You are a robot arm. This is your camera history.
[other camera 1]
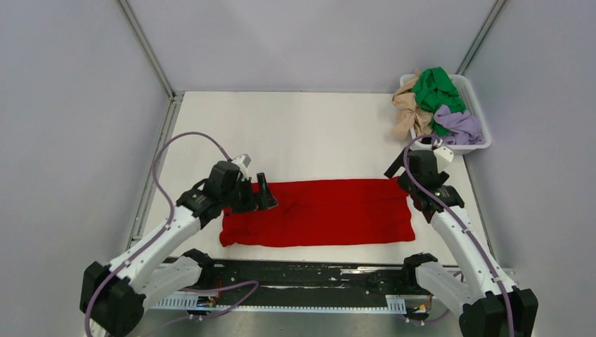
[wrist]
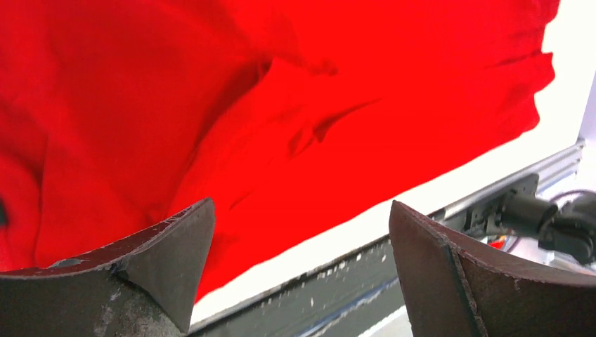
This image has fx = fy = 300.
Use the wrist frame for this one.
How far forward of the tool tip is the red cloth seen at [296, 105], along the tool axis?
approx. 109 millimetres
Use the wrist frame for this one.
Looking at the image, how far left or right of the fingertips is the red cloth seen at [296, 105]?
left 5 millimetres
